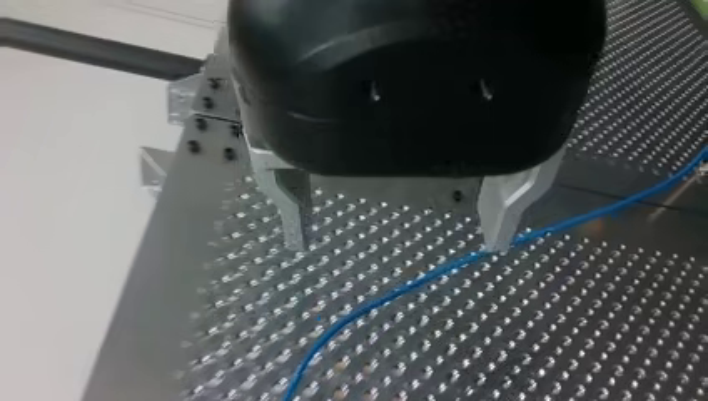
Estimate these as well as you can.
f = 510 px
Please tell me whether the point at (471, 223) or the point at (262, 371) is farther from the camera. Format: JSON
=> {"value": "point at (471, 223)"}
What's the 3D distance the point at (486, 346) to the point at (471, 223) in inches? A rough figure will do. Format: JSON
=> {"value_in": 5}
need distance the point at (196, 355) to the point at (541, 314)
(in inches) A rough figure will do. Format: JSON
=> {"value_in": 11}
Could you estimate how far the point at (541, 314) is from the camera in inches? A rough figure will do. Format: JSON
=> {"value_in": 16}
Is distance camera to the point at (42, 101) smaller than 8 inches? Format: JSON
=> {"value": false}
